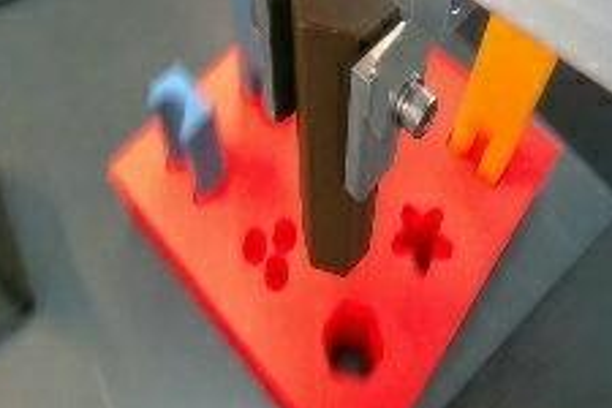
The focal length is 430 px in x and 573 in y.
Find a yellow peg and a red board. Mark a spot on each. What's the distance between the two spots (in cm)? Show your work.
Yellow peg: pixel (512, 72), depth ≈ 24.1 cm
Red board: pixel (439, 229), depth ≈ 28.0 cm
Difference across the image ≈ 7.5 cm
Depth difference = 28.0 − 24.1 = 3.9 cm
Straight-line distance = √(difference across the image² + depth difference²) = √(7.5² + 3.9²) = 8.5 cm
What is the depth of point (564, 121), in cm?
35.9
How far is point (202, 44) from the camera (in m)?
0.419
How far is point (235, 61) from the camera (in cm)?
33.9
